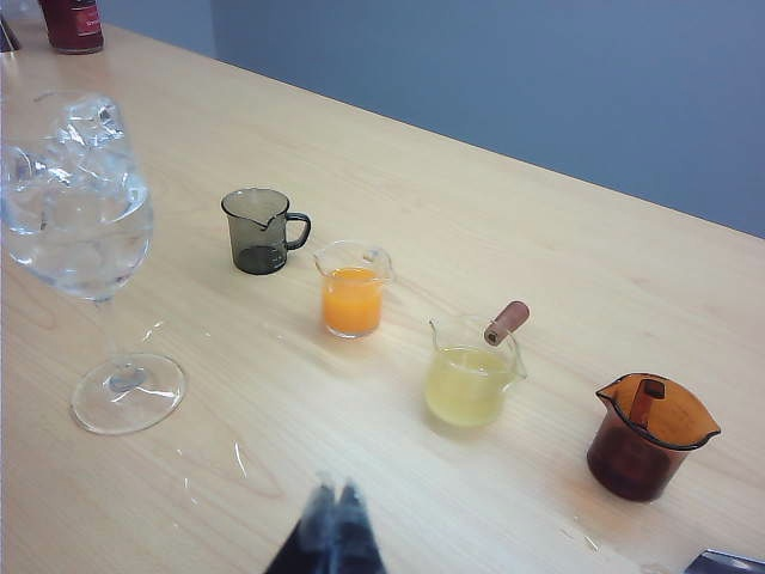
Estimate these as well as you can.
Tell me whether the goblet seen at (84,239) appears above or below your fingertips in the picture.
above
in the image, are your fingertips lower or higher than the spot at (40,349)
lower
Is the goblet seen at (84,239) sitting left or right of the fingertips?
left
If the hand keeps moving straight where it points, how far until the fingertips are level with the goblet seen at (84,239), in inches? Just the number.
7
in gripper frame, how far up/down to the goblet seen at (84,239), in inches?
2 down
